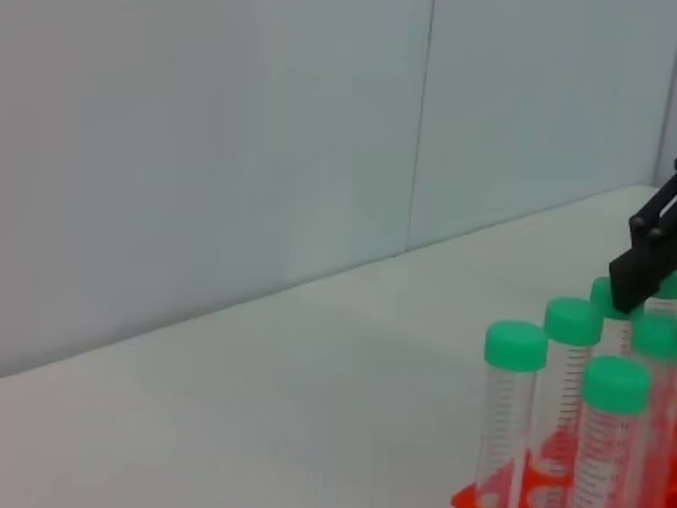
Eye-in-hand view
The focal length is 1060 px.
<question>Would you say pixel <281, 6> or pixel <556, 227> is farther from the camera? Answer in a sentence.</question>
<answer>I think pixel <556, 227>.</answer>
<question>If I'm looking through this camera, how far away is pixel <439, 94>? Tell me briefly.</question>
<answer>29.2 inches or so.</answer>
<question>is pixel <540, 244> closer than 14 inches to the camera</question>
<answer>no</answer>
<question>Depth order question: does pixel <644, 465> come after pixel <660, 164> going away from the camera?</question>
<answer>no</answer>
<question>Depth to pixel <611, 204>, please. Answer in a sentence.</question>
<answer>I'd say 36.6 inches.</answer>
